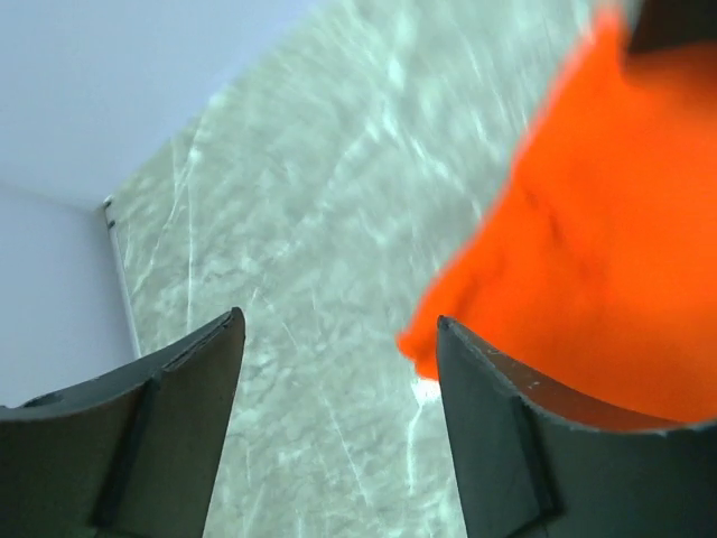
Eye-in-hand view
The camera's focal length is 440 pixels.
Question: What's the horizontal offset of the shirt at (605, 224) from the tool tip in this view?
Answer: 139 mm to the right

Question: What forward distance along the gripper's pointing direction separates the fingertips from the shirt at (605, 224)?
Answer: 89 mm

